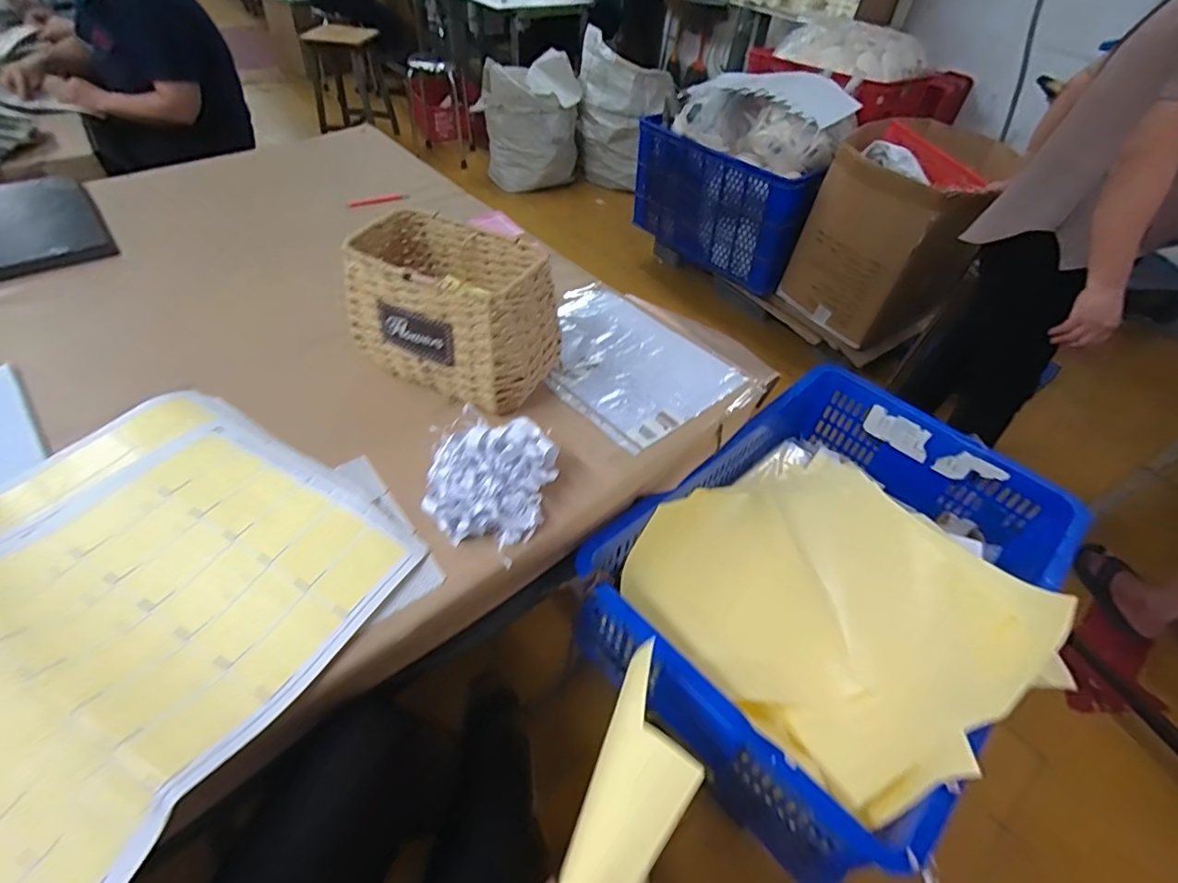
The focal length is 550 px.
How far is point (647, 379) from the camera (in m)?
0.793
